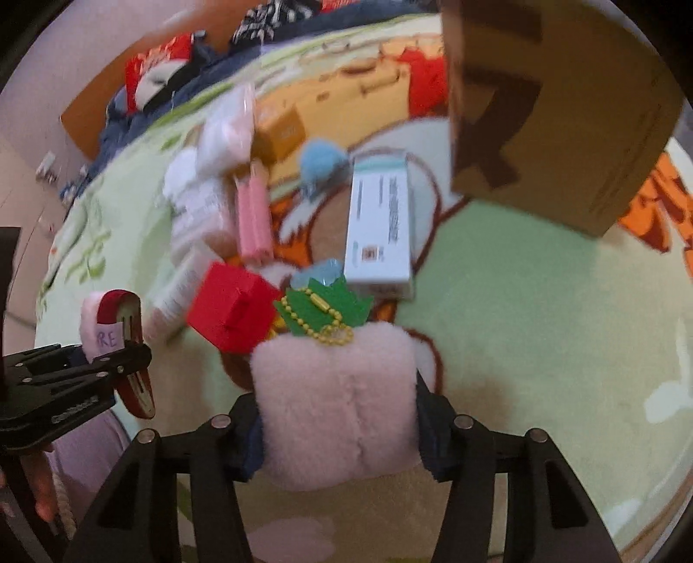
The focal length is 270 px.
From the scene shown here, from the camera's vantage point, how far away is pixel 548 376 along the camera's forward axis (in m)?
0.121

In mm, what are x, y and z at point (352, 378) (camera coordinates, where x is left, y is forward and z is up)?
(-4, 94, -29)

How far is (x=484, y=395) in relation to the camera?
0.129m

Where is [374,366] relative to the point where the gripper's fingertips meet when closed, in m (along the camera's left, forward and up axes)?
(-0.011, -0.032, 0.012)

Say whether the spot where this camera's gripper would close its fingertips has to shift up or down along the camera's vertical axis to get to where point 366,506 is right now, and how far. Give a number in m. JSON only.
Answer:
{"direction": "down", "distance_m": 0.086}

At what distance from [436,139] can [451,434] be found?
0.749ft

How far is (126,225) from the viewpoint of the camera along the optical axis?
0.917ft

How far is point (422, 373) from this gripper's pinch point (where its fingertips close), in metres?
0.047

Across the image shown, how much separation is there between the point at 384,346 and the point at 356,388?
21 mm

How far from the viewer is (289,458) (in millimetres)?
83

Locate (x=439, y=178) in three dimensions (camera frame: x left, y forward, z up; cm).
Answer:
(-7.6, 18.1, 9.3)

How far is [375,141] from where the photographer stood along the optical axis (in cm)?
20.9

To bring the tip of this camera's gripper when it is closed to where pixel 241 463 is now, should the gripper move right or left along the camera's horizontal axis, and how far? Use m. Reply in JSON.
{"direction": "left", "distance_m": 0.031}

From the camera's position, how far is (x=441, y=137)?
0.196 m

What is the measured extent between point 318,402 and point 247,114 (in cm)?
25.2

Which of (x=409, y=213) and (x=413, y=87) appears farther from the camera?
(x=413, y=87)

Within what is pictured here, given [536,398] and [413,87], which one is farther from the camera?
[413,87]

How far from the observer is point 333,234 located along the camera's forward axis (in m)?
0.186

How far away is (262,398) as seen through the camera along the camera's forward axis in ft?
0.301

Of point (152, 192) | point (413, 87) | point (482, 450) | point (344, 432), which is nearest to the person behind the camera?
point (482, 450)

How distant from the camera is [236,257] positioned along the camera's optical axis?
200 mm

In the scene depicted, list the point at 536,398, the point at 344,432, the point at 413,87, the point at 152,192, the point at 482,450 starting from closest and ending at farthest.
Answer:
the point at 482,450, the point at 344,432, the point at 536,398, the point at 413,87, the point at 152,192

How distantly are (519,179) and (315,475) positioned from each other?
0.632 feet

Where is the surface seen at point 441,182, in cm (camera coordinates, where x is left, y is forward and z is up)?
(-7.6, 17.9, 8.9)

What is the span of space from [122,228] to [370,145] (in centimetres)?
35.4

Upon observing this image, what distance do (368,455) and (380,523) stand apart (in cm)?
8.2

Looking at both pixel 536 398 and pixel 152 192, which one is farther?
pixel 152 192
